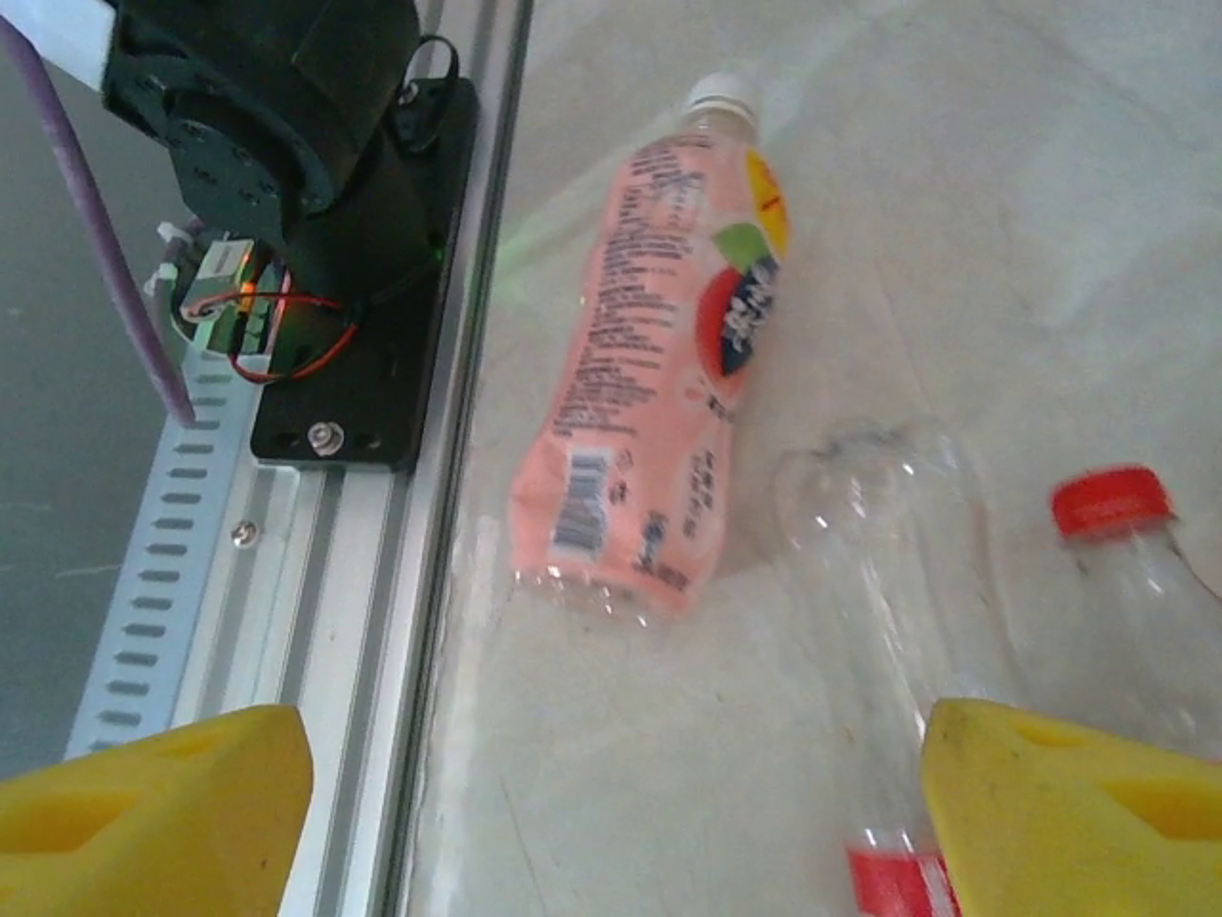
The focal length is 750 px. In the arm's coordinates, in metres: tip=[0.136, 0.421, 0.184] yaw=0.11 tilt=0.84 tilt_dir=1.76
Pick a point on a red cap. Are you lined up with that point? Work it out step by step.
Red cap: pixel (1112, 501)
Spot straight below the gripper: (658, 752)
Offset right in the picture ≈ 0.137 m
Offset up in the picture ≈ 0.066 m
Picture right, in the arm's axes = (cos(yaw), sin(yaw)) = (cos(0.11), sin(0.11)) = (0.994, 0.110)
Picture up, in the arm's axes = (-sin(yaw), cos(yaw)) = (-0.110, 0.994)
Move = offset right * picture right + offset up * picture up = 0.137 * (0.994, 0.110) + 0.066 * (-0.110, 0.994) = (0.129, 0.081) m
Goal = tip + move = (0.136, 0.421) + (0.129, 0.081) = (0.265, 0.502) m
Distance to move = sqrt(0.129^2 + 0.081^2) = 0.152 m
Lined up (within 0.02 m)? 0.152 >= 0.02, so no
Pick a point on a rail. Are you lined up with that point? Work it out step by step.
Rail: pixel (382, 631)
Spot straight below the gripper: (658, 752)
Offset right in the picture ≈ -0.100 m
Offset up in the picture ≈ 0.043 m
Picture right, in the arm's axes = (cos(yaw), sin(yaw)) = (cos(0.11), sin(0.11)) = (0.994, 0.110)
Picture up, in the arm's axes = (-sin(yaw), cos(yaw)) = (-0.110, 0.994)
Move = offset right * picture right + offset up * picture up = -0.100 * (0.994, 0.110) + 0.043 * (-0.110, 0.994) = (-0.104, 0.032) m
Goal = tip + move = (0.136, 0.421) + (-0.104, 0.032) = (0.032, 0.453) m
Distance to move = sqrt((-0.104)^2 + 0.032^2) = 0.109 m
Lined up (within 0.02 m)? 0.109 >= 0.02, so no
